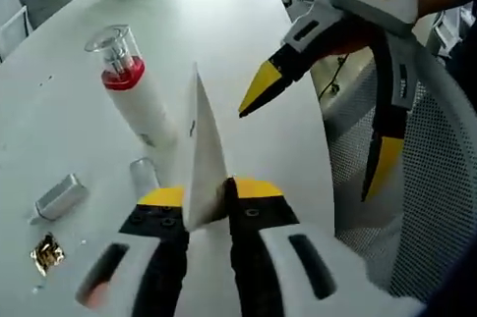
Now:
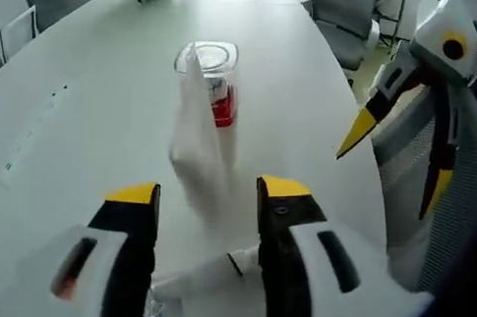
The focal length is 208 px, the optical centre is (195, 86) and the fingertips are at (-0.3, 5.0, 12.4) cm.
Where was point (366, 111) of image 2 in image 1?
[269, 64]
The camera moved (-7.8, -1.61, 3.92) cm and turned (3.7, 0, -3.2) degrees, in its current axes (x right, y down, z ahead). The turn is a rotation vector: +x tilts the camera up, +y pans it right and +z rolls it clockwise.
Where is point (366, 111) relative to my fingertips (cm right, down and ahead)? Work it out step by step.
In image 1: (269, 64)
Lens distortion: too large to triangulate
Depth by eye ≈ 13.4 cm
Right of the camera ≈ 14.8 cm
Down from the camera ≈ 2.2 cm
From the fingertips = (right, down, depth) − fingertips = (14.8, 2.2, 13.4) − (-0.3, 5.0, 12.4) = (15.1, -2.8, 1.0) cm
Between the fingers? no
